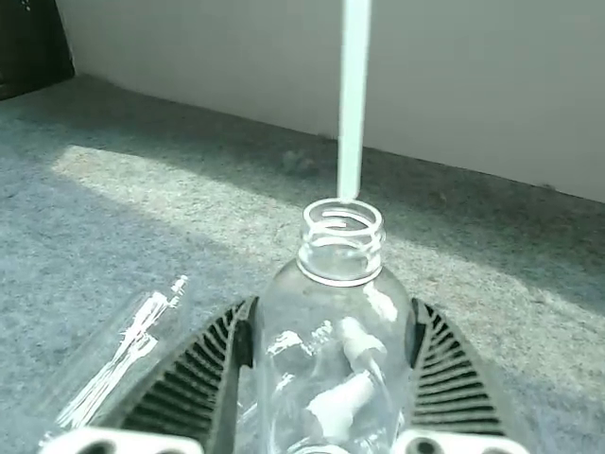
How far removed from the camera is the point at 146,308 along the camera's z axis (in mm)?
286

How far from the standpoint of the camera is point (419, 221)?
0.377 m

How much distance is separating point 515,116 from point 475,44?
7.8 cm

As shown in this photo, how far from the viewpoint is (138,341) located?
0.263 meters

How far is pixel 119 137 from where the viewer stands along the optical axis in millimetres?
511

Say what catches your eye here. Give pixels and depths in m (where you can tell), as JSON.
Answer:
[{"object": "spare bottle", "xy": [124, 363], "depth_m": 0.250}, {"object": "open bottle", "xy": [336, 285]}]

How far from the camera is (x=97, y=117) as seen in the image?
0.562 metres

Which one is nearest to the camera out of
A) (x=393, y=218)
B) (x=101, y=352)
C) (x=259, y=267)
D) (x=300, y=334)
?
(x=300, y=334)

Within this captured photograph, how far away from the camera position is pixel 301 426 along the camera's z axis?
11.7 cm

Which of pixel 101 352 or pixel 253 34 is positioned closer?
pixel 101 352

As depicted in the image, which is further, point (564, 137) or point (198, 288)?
point (564, 137)

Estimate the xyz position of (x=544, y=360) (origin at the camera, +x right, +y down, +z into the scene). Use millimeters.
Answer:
(139, 80, 257)

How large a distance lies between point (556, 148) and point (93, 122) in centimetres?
53.4

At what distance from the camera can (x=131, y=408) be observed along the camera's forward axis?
8.1cm

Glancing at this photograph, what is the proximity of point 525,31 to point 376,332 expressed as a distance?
37.0 cm

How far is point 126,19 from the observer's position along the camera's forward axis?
1.916 ft

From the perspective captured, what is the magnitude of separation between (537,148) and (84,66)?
0.658 meters

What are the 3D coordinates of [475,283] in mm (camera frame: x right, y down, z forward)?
(119, 41, 313)
